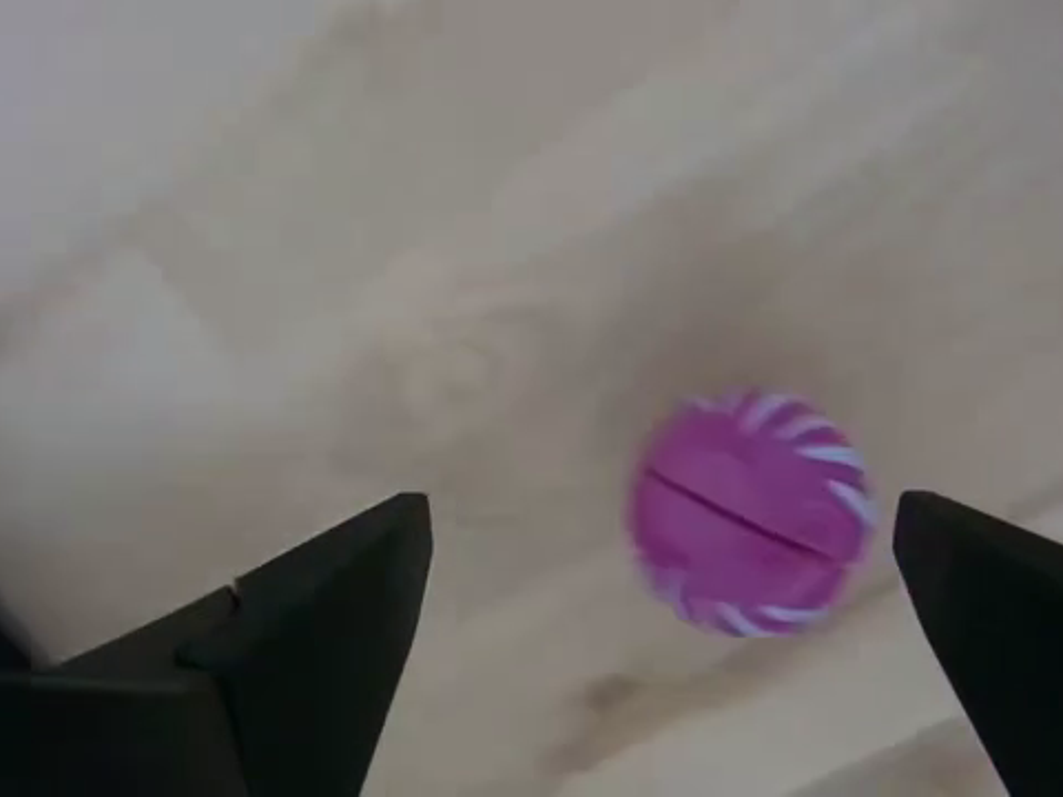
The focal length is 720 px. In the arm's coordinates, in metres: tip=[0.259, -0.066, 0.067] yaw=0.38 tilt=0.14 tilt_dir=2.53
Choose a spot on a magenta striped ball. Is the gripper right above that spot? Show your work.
Magenta striped ball: at (749, 512)
Spot straight below the gripper: (668, 450)
Offset right in the picture ≈ 0.016 m
Offset up in the picture ≈ -0.011 m
Picture right, in the arm's axes = (cos(yaw), sin(yaw)) = (cos(0.38), sin(0.38)) = (0.929, 0.371)
Picture up, in the arm's axes = (-sin(yaw), cos(yaw)) = (-0.371, 0.929)
Move = offset right · picture right + offset up · picture up = 0.016 · (0.929, 0.371) + (-0.011) · (-0.371, 0.929) = (0.019, -0.004) m
New position = tip + move = (0.259, -0.066) + (0.019, -0.004) = (0.278, -0.070) m
Length of the move = √(0.019² + (-0.004)²) = 0.019 m
Lined up (within 0.02 m)? 0.019 < 0.02, so yes
